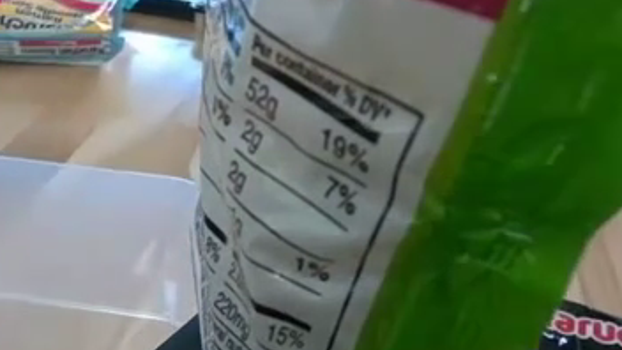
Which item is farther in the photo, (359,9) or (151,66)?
(151,66)

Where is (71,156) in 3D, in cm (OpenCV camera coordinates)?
(-16.5, -1.3, 38.2)

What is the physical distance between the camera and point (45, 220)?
0.327 m

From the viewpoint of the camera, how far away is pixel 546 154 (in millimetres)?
47

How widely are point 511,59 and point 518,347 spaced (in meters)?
0.027

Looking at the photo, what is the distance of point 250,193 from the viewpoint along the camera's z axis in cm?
5.7

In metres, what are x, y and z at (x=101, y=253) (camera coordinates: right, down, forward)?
(-0.118, 0.044, 0.310)

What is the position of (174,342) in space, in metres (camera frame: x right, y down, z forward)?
(-0.020, 0.024, 0.081)

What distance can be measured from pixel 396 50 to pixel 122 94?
1.459ft

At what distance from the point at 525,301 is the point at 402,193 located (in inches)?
0.61

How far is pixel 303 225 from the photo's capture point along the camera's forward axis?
5.4cm

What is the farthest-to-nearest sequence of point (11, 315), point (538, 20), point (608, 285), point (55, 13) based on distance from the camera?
point (55, 13) > point (608, 285) > point (11, 315) > point (538, 20)

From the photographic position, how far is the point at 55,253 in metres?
0.305

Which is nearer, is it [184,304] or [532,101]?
[532,101]

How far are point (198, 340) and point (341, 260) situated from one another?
1.51 inches

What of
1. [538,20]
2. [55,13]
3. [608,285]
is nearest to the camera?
[538,20]

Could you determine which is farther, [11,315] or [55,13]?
[55,13]

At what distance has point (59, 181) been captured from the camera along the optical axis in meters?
0.358

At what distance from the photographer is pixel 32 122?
408 mm

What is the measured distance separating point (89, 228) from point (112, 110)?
13.9 centimetres

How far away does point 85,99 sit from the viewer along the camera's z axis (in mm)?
443

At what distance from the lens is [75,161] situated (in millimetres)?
377
